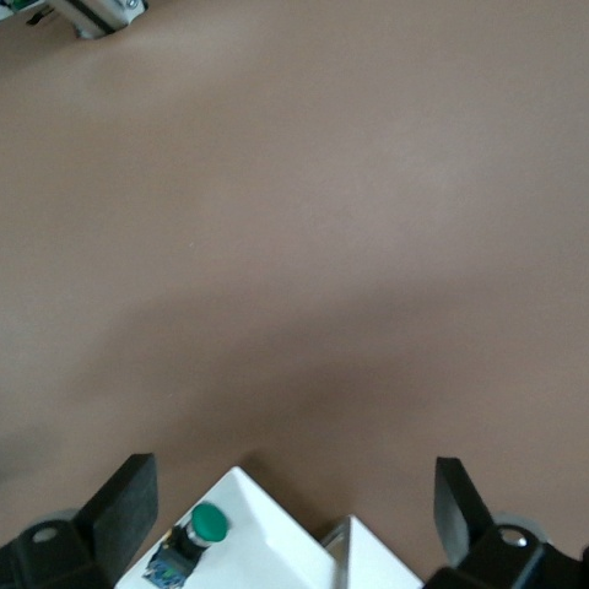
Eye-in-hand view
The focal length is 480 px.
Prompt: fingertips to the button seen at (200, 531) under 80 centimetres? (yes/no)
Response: Yes

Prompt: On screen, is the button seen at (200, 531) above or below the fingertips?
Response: Below

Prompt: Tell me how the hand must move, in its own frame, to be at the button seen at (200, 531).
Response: Left 10.2 centimetres; down 17.5 centimetres; forward 23.2 centimetres

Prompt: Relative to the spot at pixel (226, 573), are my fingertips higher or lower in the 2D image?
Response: Higher

